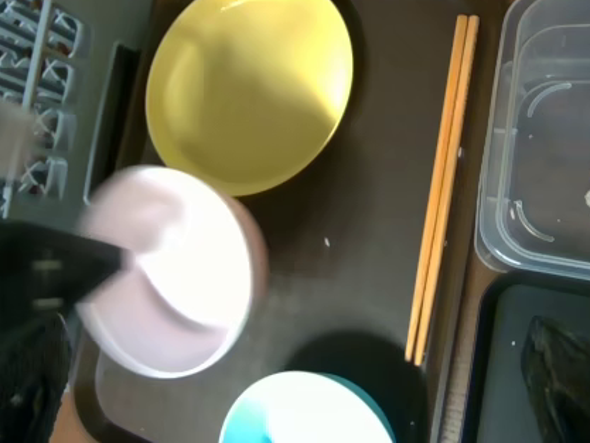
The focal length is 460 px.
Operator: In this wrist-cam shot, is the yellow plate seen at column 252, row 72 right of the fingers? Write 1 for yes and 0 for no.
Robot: 0
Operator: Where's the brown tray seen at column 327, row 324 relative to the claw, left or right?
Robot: right
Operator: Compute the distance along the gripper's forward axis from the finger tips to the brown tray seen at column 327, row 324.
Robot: roughly 18.7 cm
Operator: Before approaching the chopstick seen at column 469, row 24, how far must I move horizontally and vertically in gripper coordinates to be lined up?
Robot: 12.3 cm right and 4.1 cm up
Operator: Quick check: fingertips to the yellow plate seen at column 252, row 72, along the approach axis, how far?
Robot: roughly 31.7 cm
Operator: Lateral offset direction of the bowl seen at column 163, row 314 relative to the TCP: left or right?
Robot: left
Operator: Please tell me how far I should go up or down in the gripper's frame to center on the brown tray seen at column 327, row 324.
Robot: 15.6 cm down
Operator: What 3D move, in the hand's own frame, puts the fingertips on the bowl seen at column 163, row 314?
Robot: 8.2 cm left, 12.4 cm down and 15.9 cm forward
